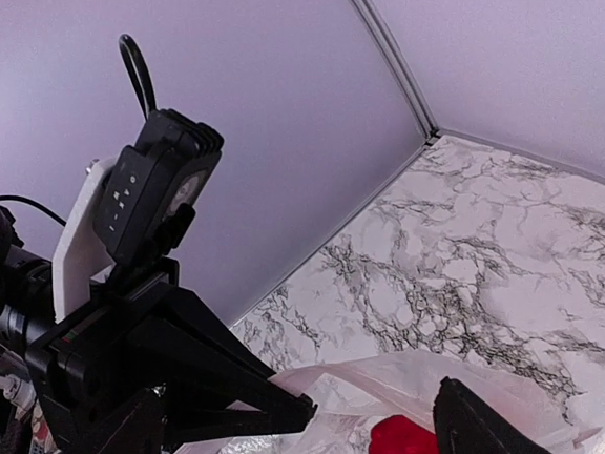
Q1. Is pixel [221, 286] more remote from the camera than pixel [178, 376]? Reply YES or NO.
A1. YES

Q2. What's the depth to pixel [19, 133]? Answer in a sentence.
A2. Pixel [19, 133] sits about 47.1 cm away.

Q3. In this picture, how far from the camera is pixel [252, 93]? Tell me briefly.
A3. 62.0 cm from the camera.

